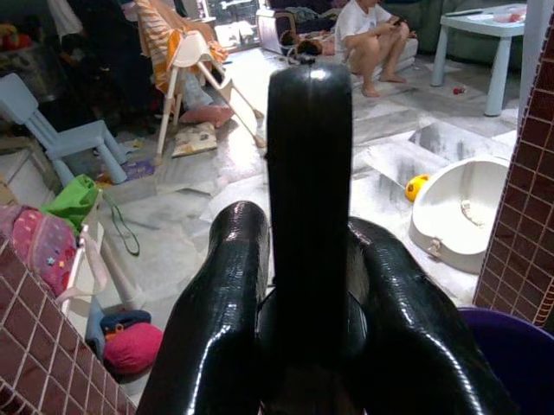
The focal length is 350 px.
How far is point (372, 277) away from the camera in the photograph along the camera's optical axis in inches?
2.67

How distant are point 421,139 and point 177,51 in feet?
4.176

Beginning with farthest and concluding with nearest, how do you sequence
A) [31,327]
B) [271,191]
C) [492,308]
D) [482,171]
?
[482,171] → [492,308] → [31,327] → [271,191]

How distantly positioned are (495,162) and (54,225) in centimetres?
123.9

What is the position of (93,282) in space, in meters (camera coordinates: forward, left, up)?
(0.812, 0.430, -0.174)

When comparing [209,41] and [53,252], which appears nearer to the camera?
[53,252]

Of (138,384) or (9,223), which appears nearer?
(9,223)

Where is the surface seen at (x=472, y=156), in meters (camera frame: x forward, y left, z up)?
(1.548, -0.847, 0.225)

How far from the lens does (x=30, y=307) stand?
45.5 cm

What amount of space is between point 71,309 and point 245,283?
75.9 cm

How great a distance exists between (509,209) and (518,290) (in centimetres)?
19.7

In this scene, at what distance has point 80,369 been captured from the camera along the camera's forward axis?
1.738 ft

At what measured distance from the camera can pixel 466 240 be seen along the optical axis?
1069mm

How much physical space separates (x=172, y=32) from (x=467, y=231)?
1.552 meters

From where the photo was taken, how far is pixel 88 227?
0.881m

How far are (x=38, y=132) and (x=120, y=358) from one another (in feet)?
4.086

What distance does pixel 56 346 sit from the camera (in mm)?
484

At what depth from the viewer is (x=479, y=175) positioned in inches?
45.38

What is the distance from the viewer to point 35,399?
415 mm

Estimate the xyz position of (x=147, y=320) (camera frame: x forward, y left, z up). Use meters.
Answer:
(1.047, 0.395, -0.338)

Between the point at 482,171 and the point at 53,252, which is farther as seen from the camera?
the point at 482,171

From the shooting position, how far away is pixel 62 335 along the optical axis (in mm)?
510

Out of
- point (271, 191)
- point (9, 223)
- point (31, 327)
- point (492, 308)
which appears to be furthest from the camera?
point (492, 308)
